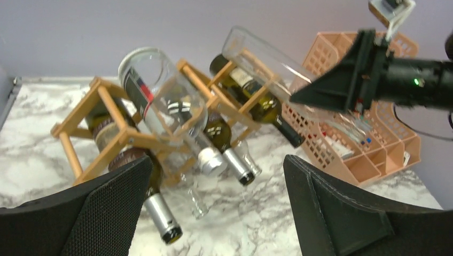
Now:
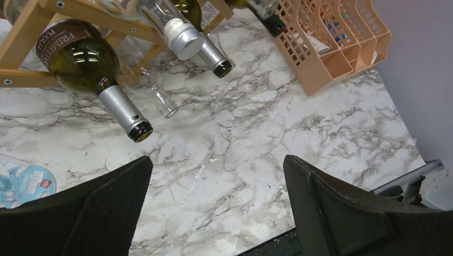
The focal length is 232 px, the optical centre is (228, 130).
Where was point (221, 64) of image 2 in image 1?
[245, 175]
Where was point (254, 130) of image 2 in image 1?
[281, 233]
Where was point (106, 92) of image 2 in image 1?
[150, 199]
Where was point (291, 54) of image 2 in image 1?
[317, 157]
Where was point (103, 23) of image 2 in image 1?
[156, 147]
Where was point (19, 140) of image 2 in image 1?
hidden
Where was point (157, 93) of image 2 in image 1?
[191, 196]
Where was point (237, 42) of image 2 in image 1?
[266, 147]
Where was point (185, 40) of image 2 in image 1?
[212, 166]
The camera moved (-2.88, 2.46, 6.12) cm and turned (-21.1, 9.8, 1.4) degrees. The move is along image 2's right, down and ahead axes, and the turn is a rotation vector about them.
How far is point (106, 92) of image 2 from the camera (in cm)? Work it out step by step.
In image 1: (150, 199)
Lens distortion: small
Corrected for the turn = (150, 199) rotated by (21.1, -9.8, -1.4) degrees = (108, 116)
Parallax in y = 116 - 92 = 24 px
Pixels from centre = 116 - 130 = -14 px
Depth = (focal length * move down - pixels from centre * move ahead) / parallax = (232 * 2.46 - (-14) * 6.12) / 24 = (570.72 - (-85.68)) / 24 = 656.4 / 24 = 27.3 cm
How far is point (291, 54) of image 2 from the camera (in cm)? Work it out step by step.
In image 1: (317, 157)
Lens distortion: small
Corrected for the turn = (317, 157) rotated by (21.1, -9.8, -1.4) degrees = (275, 69)
Parallax in x = 275 - 291 = -16 px
Pixels from centre = 275 - 228 = 47 px
Depth = (focal length * move right - pixels from centre * move ahead) / parallax = (232 * (-2.88) - 47 * 6.12) / (-16) = (-668.16 - 287.64) / (-16) = -955.8 / (-16) = 59.7 cm
